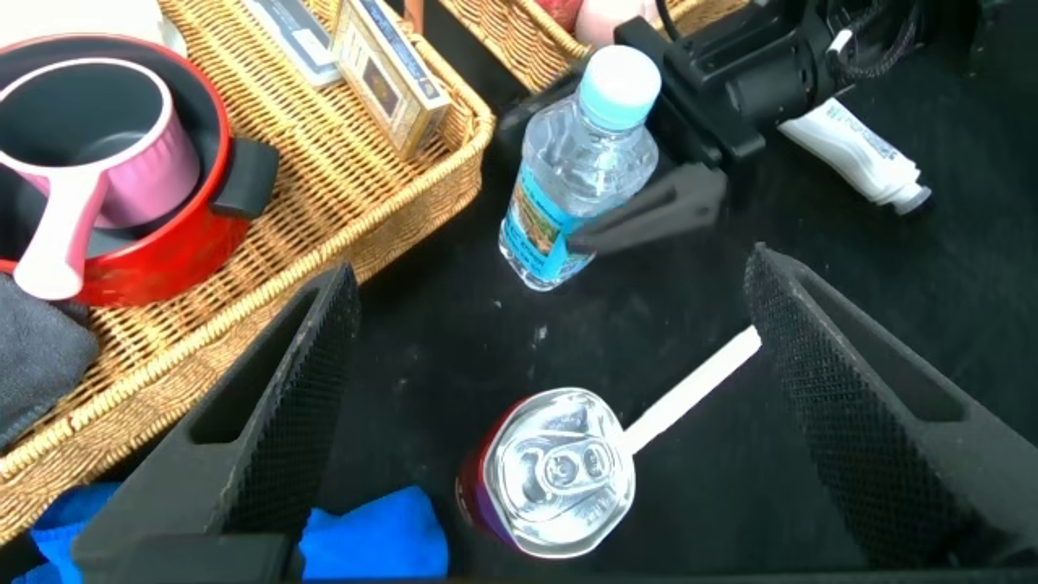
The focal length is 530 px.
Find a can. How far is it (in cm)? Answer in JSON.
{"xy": [545, 477], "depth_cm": 17.3}
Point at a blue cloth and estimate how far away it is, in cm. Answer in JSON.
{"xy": [383, 542], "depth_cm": 24.9}
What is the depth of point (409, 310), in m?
0.341
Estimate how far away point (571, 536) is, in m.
0.169
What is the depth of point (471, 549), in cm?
29.5
